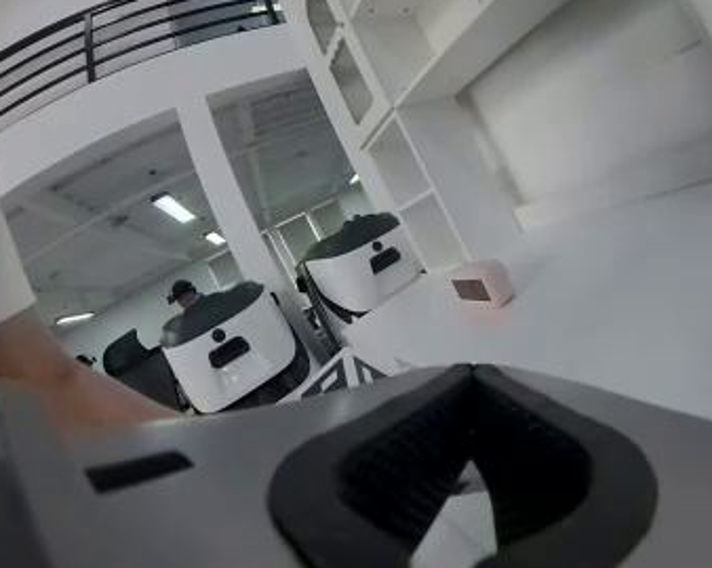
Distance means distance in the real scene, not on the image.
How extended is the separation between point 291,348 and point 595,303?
1306mm

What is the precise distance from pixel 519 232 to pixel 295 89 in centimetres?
245.0

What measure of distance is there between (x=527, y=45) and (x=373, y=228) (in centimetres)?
110.5

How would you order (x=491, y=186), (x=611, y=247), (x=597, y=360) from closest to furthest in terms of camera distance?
(x=597, y=360)
(x=611, y=247)
(x=491, y=186)

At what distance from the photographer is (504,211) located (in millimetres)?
882

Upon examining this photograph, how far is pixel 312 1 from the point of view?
907 millimetres

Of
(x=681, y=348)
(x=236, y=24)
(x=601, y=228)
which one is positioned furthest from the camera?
(x=236, y=24)

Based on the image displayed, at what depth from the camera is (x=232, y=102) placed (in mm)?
2271

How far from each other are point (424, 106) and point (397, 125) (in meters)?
0.10

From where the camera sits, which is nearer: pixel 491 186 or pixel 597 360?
pixel 597 360

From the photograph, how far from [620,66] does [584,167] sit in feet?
0.93

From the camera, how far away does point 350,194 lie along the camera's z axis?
6.72 metres

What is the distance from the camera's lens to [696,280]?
0.22 meters

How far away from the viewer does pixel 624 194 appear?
0.54 metres

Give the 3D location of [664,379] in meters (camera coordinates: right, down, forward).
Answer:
(0.232, 0.094, 0.177)

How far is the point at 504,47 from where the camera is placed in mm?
598

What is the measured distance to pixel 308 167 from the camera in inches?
200.02

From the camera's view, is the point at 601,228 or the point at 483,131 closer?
the point at 601,228

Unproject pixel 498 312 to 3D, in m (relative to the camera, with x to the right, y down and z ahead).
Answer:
(0.231, 0.055, 0.501)

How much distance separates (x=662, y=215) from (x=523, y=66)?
1.837 ft

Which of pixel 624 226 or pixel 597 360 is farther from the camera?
pixel 624 226

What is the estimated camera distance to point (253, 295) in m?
1.46

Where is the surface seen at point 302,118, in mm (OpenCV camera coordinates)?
(-671, -1729, 3301)
